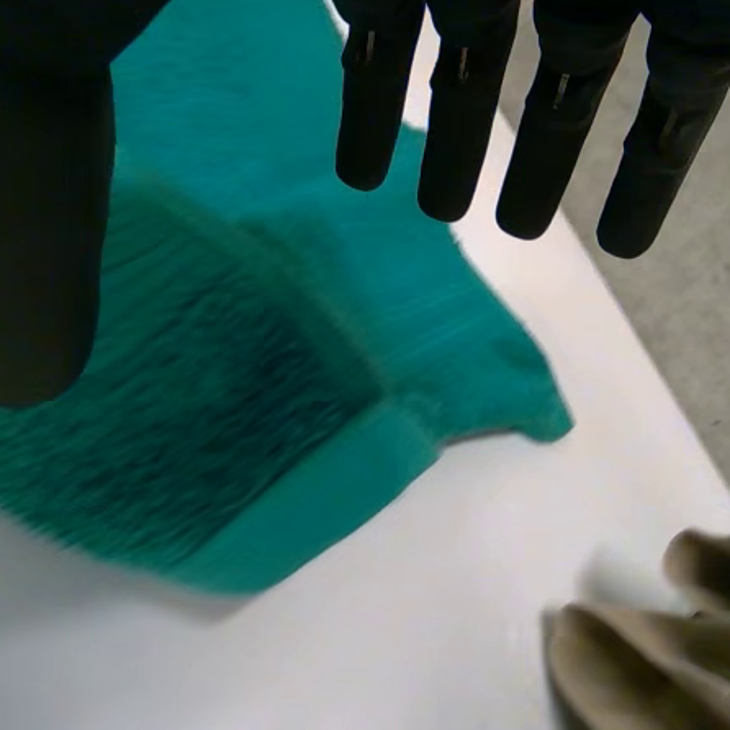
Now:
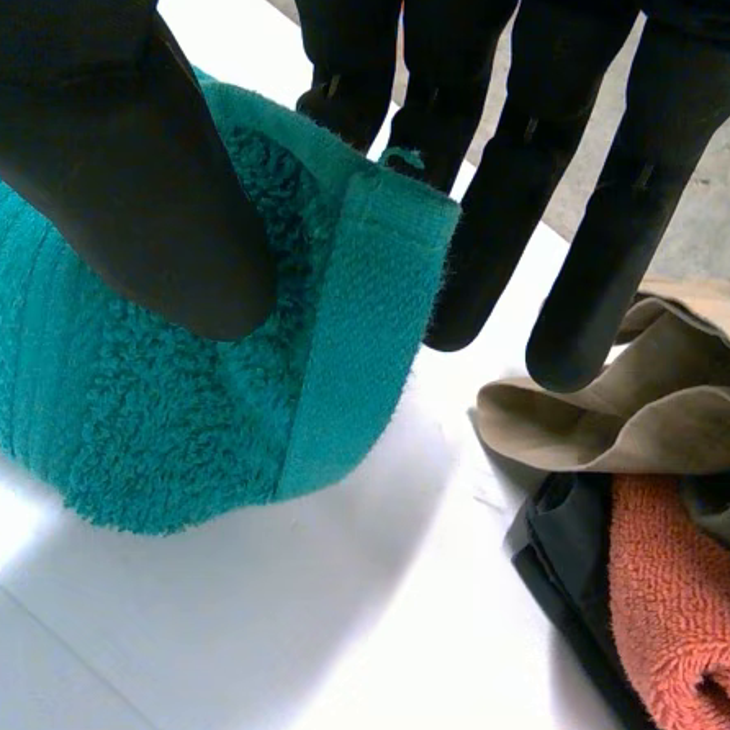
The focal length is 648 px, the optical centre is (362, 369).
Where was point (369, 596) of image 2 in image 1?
out of view
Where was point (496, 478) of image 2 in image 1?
[550, 721]
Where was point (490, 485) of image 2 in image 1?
[541, 729]
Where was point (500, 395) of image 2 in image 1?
[587, 619]
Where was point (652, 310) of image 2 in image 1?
out of view
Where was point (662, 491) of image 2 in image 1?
out of view
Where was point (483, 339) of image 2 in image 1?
[575, 513]
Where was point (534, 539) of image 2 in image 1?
out of view
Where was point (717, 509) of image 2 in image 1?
out of view
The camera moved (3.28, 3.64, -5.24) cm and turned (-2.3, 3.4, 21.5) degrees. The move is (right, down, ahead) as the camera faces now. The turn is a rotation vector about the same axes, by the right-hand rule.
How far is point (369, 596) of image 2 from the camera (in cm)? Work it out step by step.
In image 1: out of view, so can't triangulate
Depth ≈ 21.3 cm
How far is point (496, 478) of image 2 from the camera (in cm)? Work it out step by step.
In image 1: (550, 721)
Lens distortion: small
With the camera's turn undone = (550, 721) rotated by (2.3, -3.4, -21.5) degrees = (613, 600)
Shift in y = 600 − 478 = 122 px
Pixels from centre = 600 − 369 = 231 px
Depth = (focal length × move down − pixels from centre × move ahead) ÷ shift = (648 × 3.64 − 231 × (-5.24)) ÷ 122 = (2358.72 − (-1210.44)) ÷ 122 = 3569.16 ÷ 122 = 29.3 cm
